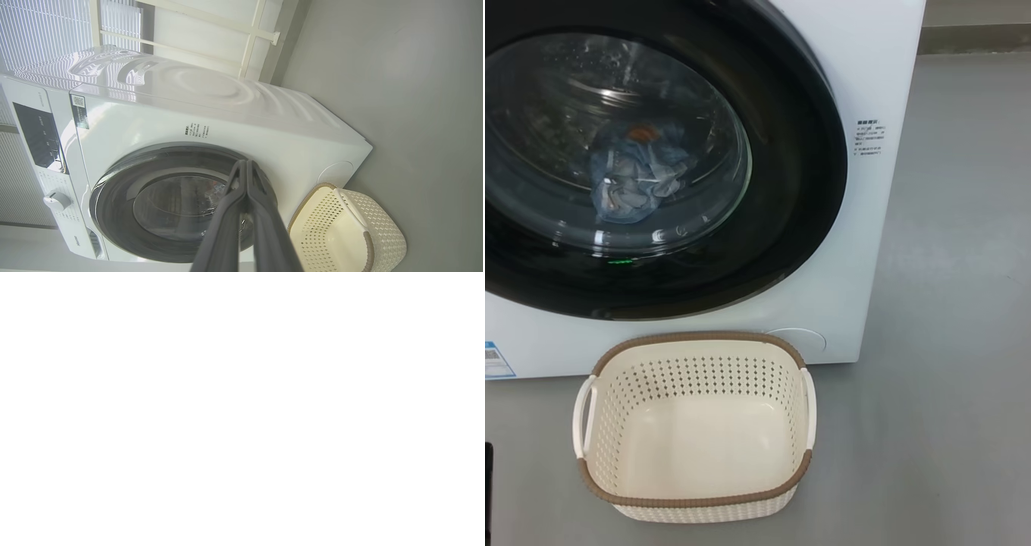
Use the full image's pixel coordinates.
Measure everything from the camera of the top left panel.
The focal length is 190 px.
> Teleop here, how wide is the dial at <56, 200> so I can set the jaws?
5.3 centimetres.
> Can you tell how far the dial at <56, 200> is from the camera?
42.7 centimetres.
